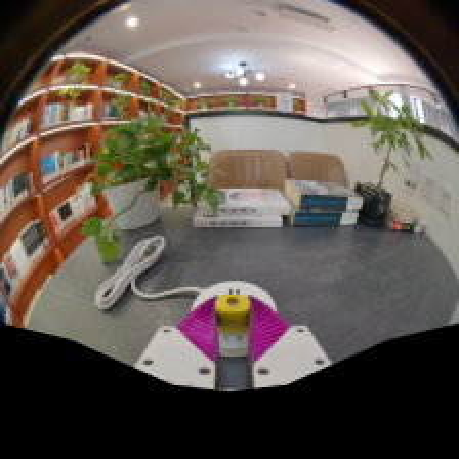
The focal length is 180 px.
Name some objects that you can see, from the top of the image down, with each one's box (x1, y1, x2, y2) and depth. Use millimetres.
- green plant: [139, 80, 152, 117]; 1814 mm
- green plant: [223, 96, 238, 111]; 3788 mm
- green plant: [197, 98, 211, 111]; 3848 mm
- green plant: [82, 117, 221, 262]; 317 mm
- brown leather chair: [209, 150, 287, 191]; 872 mm
- brown leather chair: [287, 152, 346, 186]; 931 mm
- white plant pot: [102, 178, 160, 230]; 437 mm
- black plant pot: [354, 182, 391, 225]; 367 mm
- white book: [201, 189, 291, 217]; 441 mm
- white book: [193, 207, 283, 227]; 424 mm

